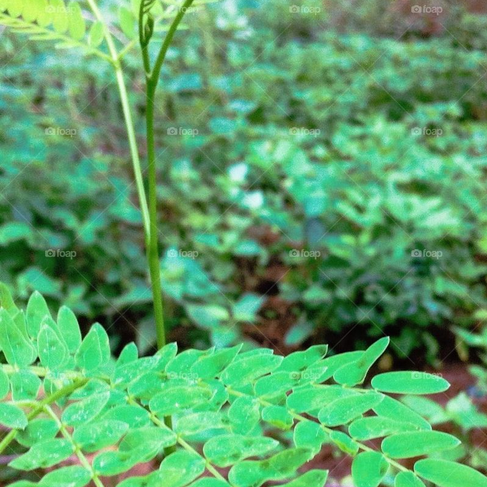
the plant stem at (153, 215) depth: 10.0 inches
